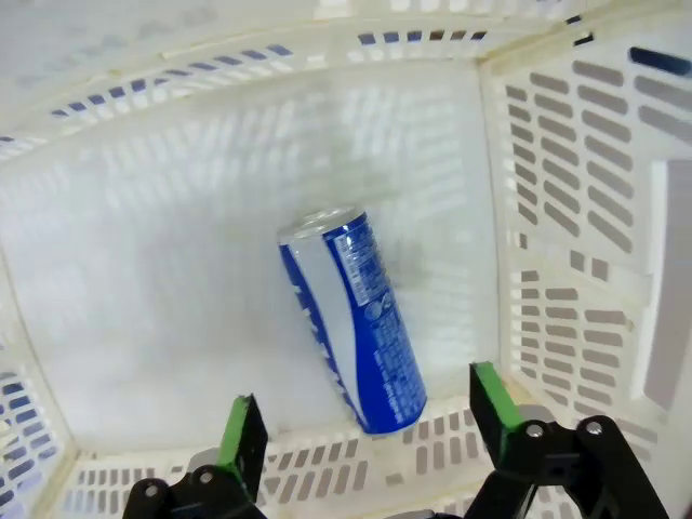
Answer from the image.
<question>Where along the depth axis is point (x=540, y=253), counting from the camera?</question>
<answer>20.3 cm.</answer>
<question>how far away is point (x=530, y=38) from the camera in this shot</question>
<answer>15.0 cm.</answer>
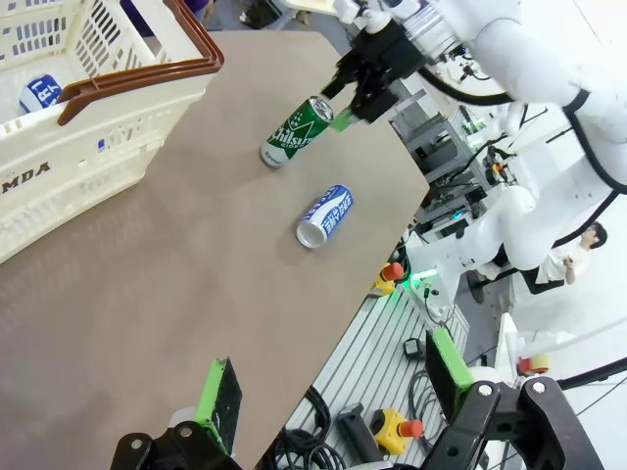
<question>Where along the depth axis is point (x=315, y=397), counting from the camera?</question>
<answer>62.2 cm.</answer>
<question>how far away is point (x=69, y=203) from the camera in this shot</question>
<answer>27.8 cm.</answer>
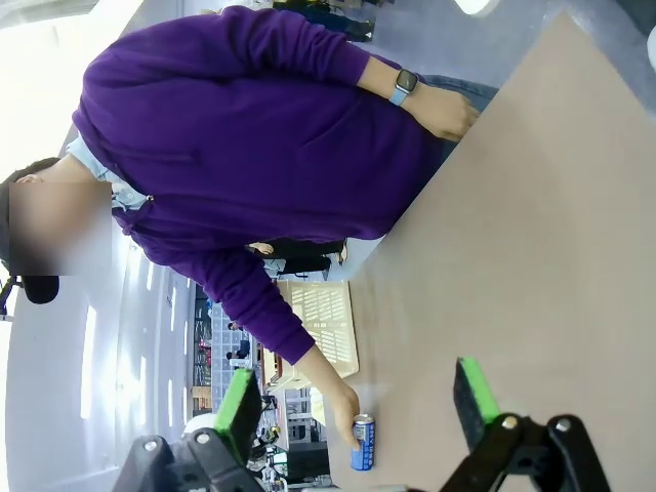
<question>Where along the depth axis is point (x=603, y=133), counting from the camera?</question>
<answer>26.4 cm.</answer>
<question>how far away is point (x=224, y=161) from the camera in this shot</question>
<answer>52.4 cm.</answer>
